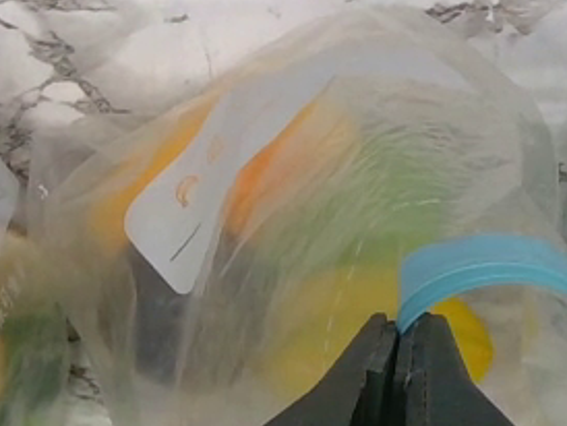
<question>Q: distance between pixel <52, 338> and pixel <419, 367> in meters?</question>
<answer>0.273 m</answer>
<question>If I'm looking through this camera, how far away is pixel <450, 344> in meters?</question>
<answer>0.122 m</answer>
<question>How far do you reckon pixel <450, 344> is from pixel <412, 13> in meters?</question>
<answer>0.321 m</answer>
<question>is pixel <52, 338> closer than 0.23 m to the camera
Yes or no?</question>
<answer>No</answer>
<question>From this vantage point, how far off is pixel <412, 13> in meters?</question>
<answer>0.416 m</answer>
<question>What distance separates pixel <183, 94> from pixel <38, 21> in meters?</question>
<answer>0.071 m</answer>
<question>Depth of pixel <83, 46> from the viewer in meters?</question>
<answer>0.402 m</answer>
